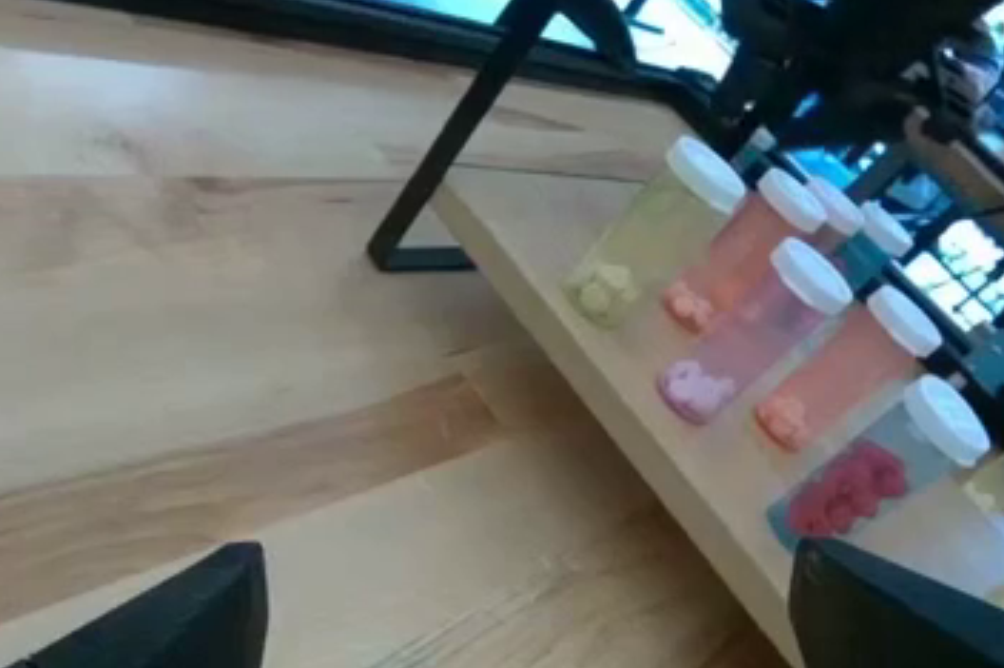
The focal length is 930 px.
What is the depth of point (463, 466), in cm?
29.3
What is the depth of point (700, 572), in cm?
32.6
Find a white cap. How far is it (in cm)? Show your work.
Pixel: (939, 412)
Edge pixels: (911, 383), (983, 456)
Size in pixels = √((983 − 911)² + (456 − 383)²) = 103 px
Physical size ≈ 2.7 cm
Depth = focal length × physical size ÷ size in pixels = 930 × 2.7 ÷ 103 = 24.4 cm
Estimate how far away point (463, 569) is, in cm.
26.4
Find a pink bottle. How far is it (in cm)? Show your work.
Pixel: (794, 298)
Edge pixels: (676, 411), (825, 262)
Size in pixels = √((825 − 676)² + (411 − 262)²) = 211 px
Physical size ≈ 6.3 cm
Depth = focal length × physical size ÷ size in pixels = 930 × 6.3 ÷ 211 = 27.8 cm
